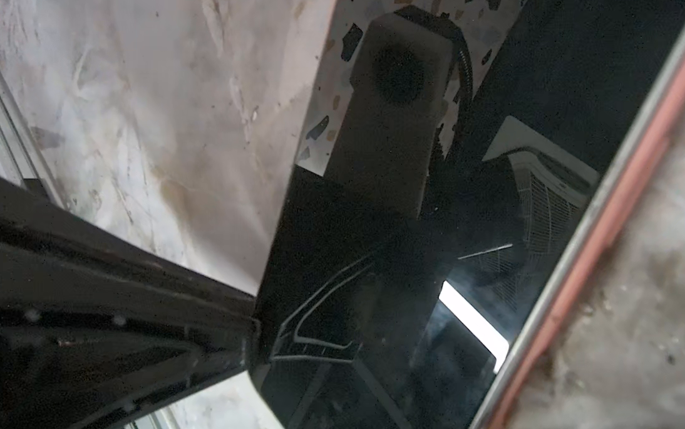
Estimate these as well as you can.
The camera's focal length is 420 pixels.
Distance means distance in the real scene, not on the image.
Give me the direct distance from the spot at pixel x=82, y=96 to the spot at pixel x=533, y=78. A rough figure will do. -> Approximately 11 in
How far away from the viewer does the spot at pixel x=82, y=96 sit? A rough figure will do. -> Approximately 11 in
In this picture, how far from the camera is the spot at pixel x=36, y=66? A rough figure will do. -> Approximately 14 in
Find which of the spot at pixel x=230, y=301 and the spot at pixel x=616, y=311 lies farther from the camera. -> The spot at pixel x=230, y=301
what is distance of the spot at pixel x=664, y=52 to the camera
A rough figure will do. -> Approximately 2 in
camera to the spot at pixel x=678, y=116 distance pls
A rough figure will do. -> Approximately 2 in
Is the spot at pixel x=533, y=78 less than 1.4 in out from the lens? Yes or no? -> No
